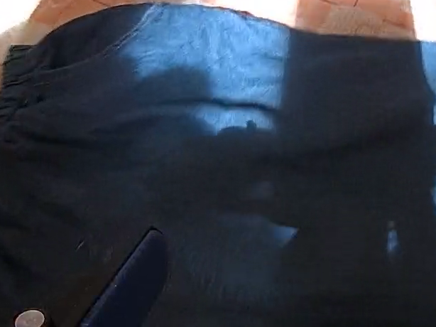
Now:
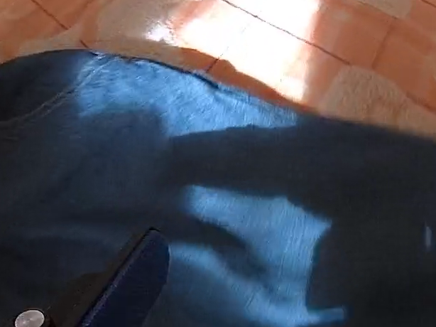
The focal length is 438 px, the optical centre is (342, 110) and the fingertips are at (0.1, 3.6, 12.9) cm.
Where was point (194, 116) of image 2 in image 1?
[233, 37]
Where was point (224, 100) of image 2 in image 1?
[253, 25]
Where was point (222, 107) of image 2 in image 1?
[253, 30]
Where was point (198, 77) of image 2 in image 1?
[232, 13]
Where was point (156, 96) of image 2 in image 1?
[205, 23]
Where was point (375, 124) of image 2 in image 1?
[362, 36]
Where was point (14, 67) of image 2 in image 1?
[82, 23]
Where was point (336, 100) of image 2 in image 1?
[332, 26]
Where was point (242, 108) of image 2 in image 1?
[267, 30]
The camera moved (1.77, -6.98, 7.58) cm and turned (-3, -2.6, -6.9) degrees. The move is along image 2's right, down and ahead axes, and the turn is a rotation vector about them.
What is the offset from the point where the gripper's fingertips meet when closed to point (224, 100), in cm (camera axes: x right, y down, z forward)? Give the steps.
In image 1: (253, 25)
Lens distortion: small
With the camera's turn undone = (253, 25) rotated by (3, 2.6, 6.9) degrees = (285, -7)
Disparity in y = -7 - 100 = -107 px
Pixels from centre = -7 - 110 = -117 px
Depth = (focal length × move down - pixels from centre × move ahead) / disparity = (438 × (-6.98) - (-117) × 7.58) / (-107) = (-3057.24 - (-886.86)) / (-107) = -2170.38 / (-107) = 20.3 cm
Right of the camera = (x - centre x) × depth / focal length = (224 - 342) × 20.3 / 438 = -5.5 cm
Down from the camera = (y - centre y) × depth / focal length = (100 - 110) × 20.3 / 438 = -0.5 cm
Offset = (right, down, depth) - fingertips = (-5.5, -0.5, 20.3) - (0.1, 3.6, 12.9) = (-5.6, -4.1, 7.4) cm
If I closed now, would that point be between the fingertips? no
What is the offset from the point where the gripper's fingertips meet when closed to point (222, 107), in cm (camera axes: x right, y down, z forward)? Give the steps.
In image 1: (253, 30)
Lens distortion: small
With the camera's turn undone = (253, 30) rotated by (3, 2.6, 6.9) degrees = (284, -2)
Disparity in y = -2 - 107 = -109 px
Pixels from centre = -2 - 110 = -112 px
Depth = (focal length × move down - pixels from centre × move ahead) / disparity = (438 × (-6.98) - (-112) × 7.58) / (-109) = (-3057.24 - (-848.96)) / (-109) = -2208.28 / (-109) = 20.3 cm
Right of the camera = (x - centre x) × depth / focal length = (222 - 342) × 20.3 / 438 = -5.6 cm
Down from the camera = (y - centre y) × depth / focal length = (107 - 110) × 20.3 / 438 = -0.1 cm
Offset = (right, down, depth) - fingertips = (-5.6, -0.1, 20.3) - (0.1, 3.6, 12.9) = (-5.7, -3.7, 7.4) cm
If I closed now, would that point be between the fingertips? no
